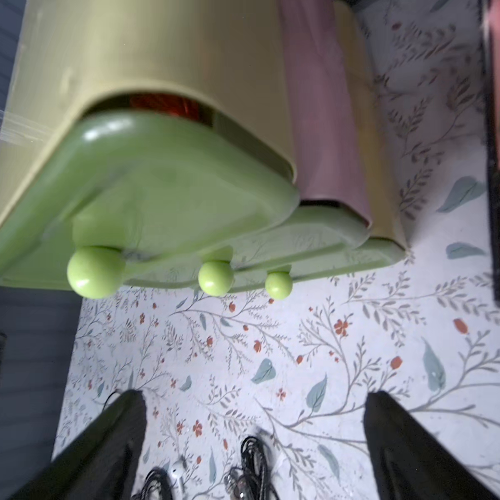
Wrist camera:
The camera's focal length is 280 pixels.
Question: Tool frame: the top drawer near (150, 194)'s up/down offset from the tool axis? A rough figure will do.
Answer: up by 6 centimetres

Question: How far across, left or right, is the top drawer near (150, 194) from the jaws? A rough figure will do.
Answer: left by 3 centimetres

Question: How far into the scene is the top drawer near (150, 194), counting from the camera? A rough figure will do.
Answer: about 8 centimetres

